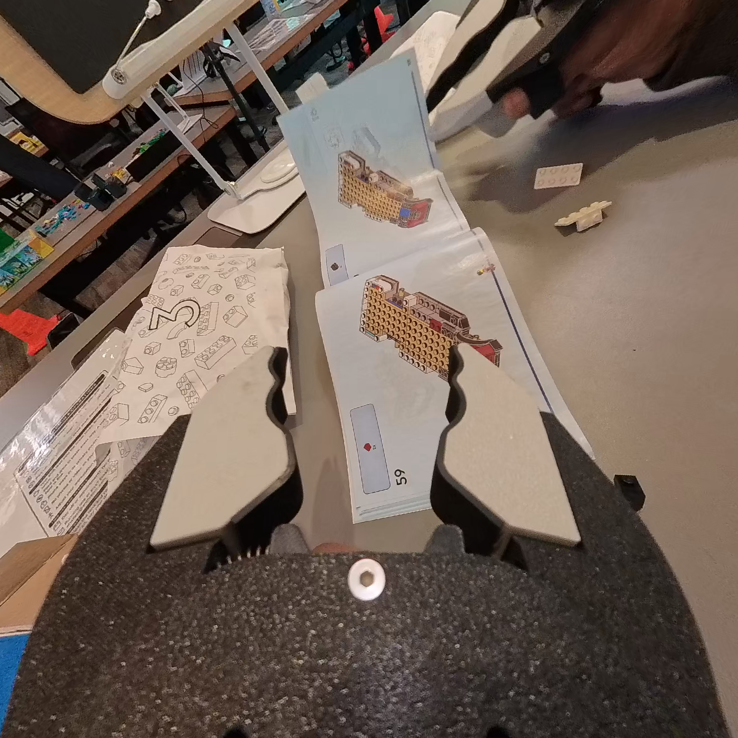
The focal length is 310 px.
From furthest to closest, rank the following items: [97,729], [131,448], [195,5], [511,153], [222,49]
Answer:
[222,49]
[195,5]
[511,153]
[131,448]
[97,729]

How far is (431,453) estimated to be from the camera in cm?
18.1

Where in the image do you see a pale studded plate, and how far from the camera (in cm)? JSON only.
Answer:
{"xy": [558, 175], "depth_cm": 25.1}

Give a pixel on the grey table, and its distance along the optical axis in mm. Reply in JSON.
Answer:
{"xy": [639, 359], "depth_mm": 171}

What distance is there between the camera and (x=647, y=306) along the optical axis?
0.183 meters

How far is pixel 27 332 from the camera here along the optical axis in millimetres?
2421

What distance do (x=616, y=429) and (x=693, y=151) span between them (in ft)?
0.739

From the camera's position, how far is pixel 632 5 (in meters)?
0.196

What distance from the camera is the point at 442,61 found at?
0.250 m

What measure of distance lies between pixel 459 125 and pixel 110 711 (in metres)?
0.333

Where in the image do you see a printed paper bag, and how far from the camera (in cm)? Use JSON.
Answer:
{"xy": [207, 319], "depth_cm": 24.4}

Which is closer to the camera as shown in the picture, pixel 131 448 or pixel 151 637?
pixel 151 637

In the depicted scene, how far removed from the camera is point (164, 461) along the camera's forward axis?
0.243 feet

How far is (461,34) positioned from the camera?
24.0 centimetres

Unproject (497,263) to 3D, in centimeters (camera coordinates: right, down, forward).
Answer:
(8.4, -6.9, 20.3)

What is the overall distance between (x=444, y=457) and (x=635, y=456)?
0.136 metres

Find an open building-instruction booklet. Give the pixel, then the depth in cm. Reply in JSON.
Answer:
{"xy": [419, 379], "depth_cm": 19.8}

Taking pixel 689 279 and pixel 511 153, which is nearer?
pixel 689 279

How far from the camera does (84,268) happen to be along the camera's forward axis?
1311mm

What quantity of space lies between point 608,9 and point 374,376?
27.8cm

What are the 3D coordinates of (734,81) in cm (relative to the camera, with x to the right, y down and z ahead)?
(28.5, -22.4, 24.1)
